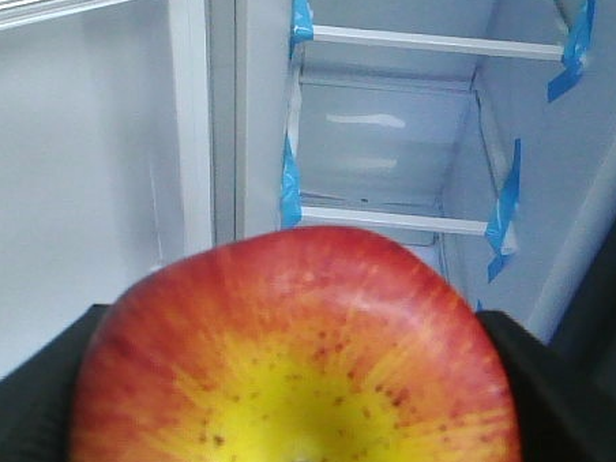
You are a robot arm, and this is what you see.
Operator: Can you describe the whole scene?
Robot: A shiny red and yellow fruit fills the lower part of the view, with dark gripper parts on either side of it. Behind it is an open white fridge with shelves that look empty, and strips of blue tape are stuck near the shelf edges.
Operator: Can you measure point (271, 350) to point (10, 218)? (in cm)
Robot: Close to 41.6 cm.
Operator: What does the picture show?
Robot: A round red and yellow fruit, which looks like an apple, is seen close up in front of an open, empty-looking fridge.
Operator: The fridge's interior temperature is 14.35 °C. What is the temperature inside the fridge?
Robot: The temperature inside the fridge is 14.35 °C.
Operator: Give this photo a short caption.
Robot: Red and yellow fruit before an open fridge
